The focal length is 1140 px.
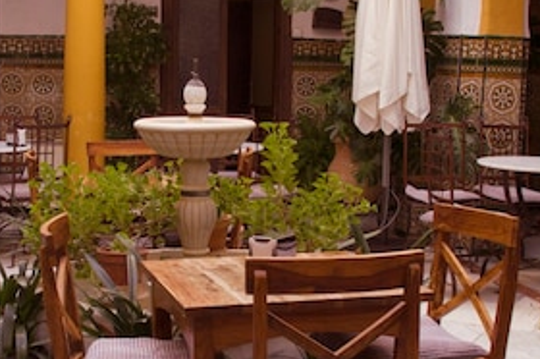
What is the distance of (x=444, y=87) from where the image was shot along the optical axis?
9409 millimetres

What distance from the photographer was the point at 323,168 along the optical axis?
1069 centimetres

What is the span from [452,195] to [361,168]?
2.23 meters

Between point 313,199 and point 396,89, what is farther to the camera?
point 396,89

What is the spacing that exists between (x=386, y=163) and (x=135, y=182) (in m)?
3.48

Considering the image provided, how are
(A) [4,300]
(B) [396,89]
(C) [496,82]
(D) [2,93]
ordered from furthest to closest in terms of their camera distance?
1. (D) [2,93]
2. (C) [496,82]
3. (B) [396,89]
4. (A) [4,300]

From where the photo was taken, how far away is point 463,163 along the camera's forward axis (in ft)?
28.1

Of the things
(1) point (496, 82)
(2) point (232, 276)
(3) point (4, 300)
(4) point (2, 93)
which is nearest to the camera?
(2) point (232, 276)

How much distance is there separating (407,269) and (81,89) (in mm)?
6761

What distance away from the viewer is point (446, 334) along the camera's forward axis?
3883mm

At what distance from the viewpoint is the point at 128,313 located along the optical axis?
4.20 meters

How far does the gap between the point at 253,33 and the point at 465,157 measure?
4186 mm

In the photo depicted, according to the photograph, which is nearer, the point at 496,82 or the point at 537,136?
the point at 496,82

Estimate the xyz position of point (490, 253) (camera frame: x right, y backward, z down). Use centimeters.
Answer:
(156, -812, 53)

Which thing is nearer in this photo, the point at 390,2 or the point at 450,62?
the point at 390,2

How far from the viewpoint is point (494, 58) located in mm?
9006

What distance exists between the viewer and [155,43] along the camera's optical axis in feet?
36.0

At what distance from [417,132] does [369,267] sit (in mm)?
6358

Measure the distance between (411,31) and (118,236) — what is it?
139 inches

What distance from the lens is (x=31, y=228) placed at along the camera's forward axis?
4.81 meters

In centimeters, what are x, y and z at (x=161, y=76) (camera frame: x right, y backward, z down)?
(-107, -1123, -101)

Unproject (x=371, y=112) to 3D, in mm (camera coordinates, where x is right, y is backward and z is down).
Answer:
(675, -7708, -443)

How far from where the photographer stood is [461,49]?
9155 millimetres
